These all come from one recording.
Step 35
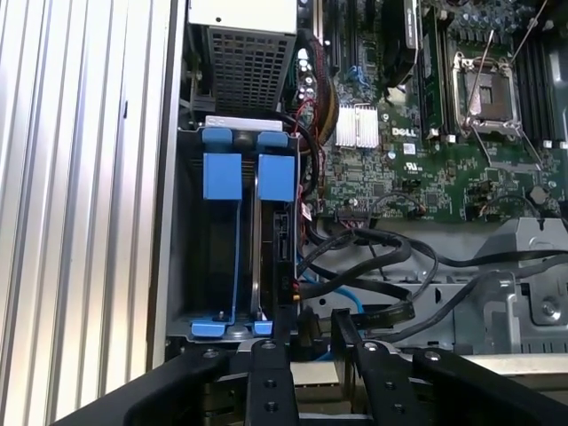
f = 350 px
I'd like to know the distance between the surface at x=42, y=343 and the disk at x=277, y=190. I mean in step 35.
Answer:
26.7 cm
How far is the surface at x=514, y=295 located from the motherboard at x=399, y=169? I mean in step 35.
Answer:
18.4 cm
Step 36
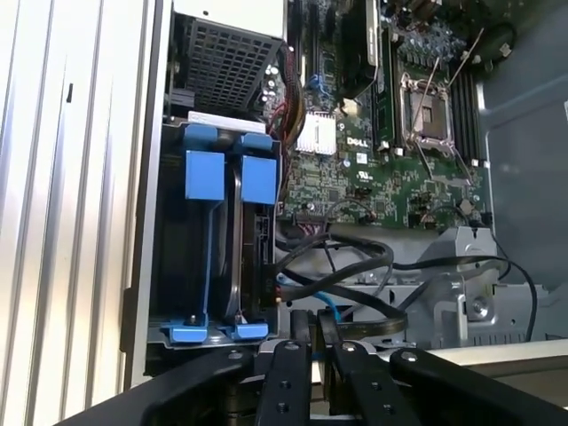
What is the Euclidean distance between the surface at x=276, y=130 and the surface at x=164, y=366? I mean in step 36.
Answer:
20.1 cm
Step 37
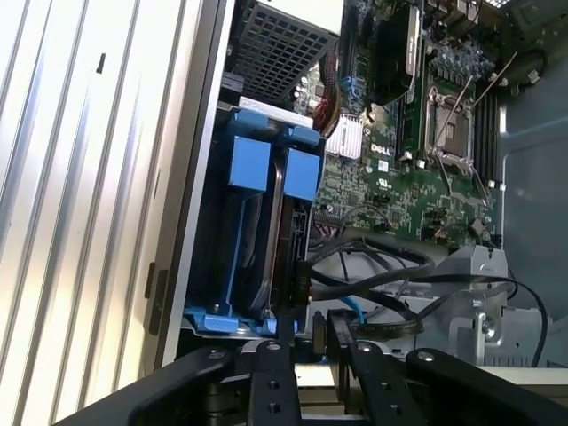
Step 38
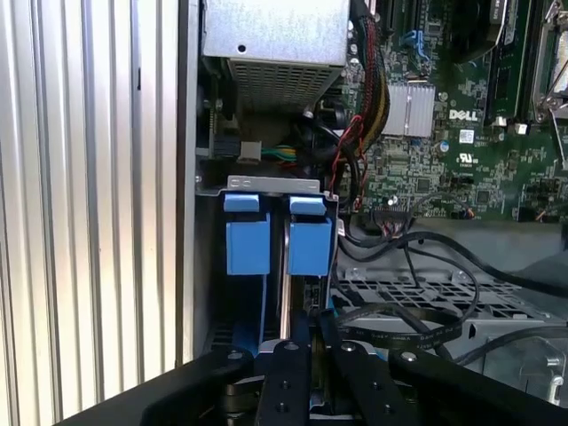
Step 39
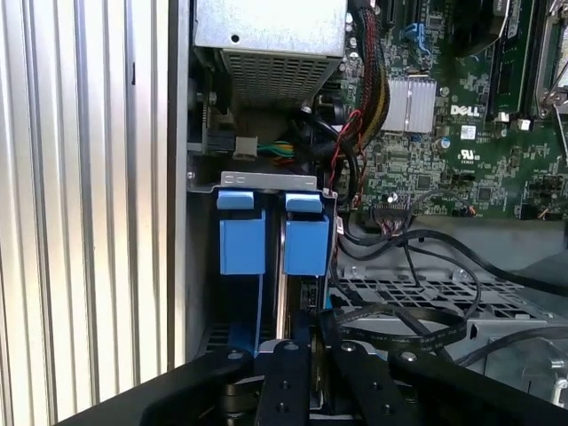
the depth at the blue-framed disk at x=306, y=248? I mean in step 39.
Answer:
16.7 cm
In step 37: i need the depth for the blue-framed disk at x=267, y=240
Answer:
19.3 cm
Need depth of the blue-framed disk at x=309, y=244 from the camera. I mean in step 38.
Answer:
17.2 cm
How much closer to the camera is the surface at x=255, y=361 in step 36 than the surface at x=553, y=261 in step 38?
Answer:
15.8 cm
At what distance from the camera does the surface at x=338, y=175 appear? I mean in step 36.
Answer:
37.5 cm
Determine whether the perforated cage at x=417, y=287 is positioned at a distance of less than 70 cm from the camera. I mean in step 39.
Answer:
yep
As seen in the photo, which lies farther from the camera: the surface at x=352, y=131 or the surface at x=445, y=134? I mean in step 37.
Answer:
the surface at x=445, y=134
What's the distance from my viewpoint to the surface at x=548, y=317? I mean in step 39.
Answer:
25.1 cm
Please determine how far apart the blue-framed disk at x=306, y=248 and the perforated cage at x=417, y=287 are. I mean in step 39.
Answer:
17.9 cm
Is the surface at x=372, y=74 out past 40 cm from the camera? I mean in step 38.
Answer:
nope
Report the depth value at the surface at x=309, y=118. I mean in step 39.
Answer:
22.8 cm
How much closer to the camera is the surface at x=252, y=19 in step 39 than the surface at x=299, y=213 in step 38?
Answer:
2.6 cm
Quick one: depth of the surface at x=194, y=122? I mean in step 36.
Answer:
18.9 cm
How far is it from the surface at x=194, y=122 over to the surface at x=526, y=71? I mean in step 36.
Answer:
43.0 cm
